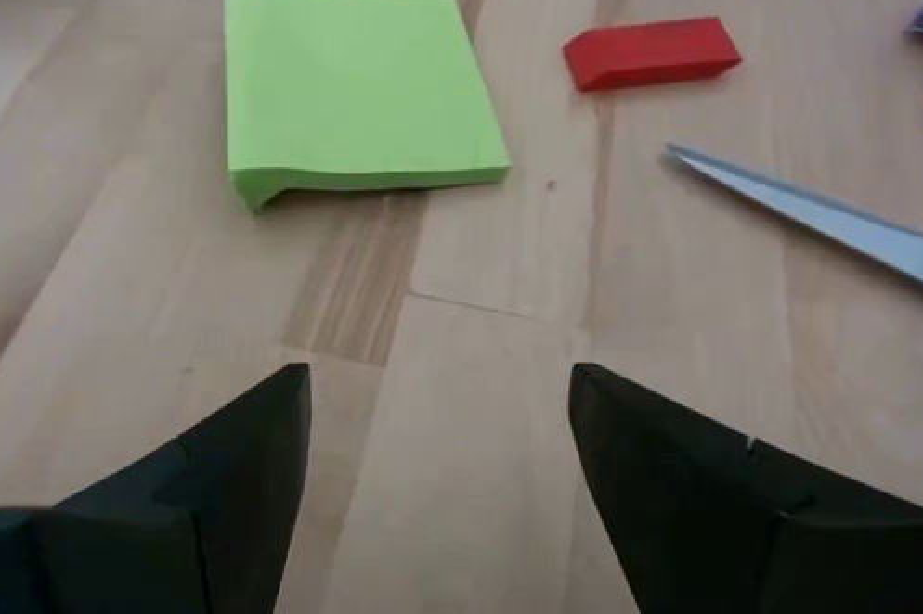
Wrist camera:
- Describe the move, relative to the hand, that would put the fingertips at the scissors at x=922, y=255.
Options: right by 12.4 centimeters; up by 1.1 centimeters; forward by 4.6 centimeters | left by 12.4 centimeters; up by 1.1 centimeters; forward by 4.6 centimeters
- right by 12.4 centimeters; up by 1.1 centimeters; forward by 4.6 centimeters
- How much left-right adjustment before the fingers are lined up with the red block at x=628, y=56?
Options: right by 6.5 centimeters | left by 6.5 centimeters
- right by 6.5 centimeters
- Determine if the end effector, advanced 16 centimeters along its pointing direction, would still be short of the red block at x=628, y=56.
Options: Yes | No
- No
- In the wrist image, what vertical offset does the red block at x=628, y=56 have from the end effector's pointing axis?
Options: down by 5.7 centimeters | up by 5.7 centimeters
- up by 5.7 centimeters
